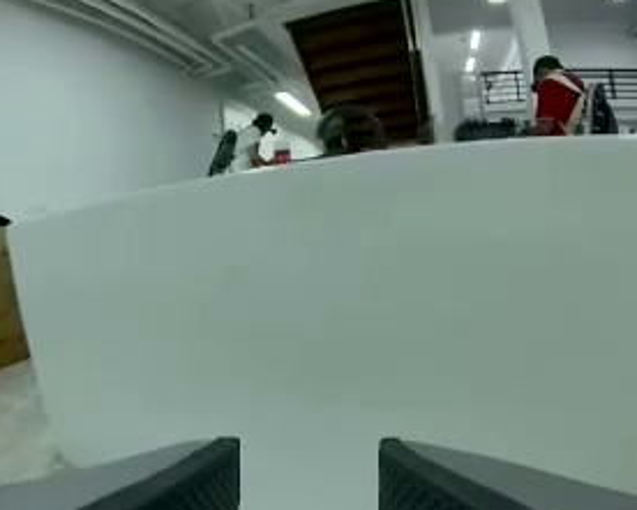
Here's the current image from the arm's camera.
point (x=63, y=121) z distance from camera: 2.30 m
greater camera distance (point (x=28, y=91), point (x=289, y=188)): point (x=28, y=91)
point-to-point distance point (x=289, y=188)–point (x=529, y=70): 3.02 m
point (x=211, y=95) depth (from camera): 4.15 m
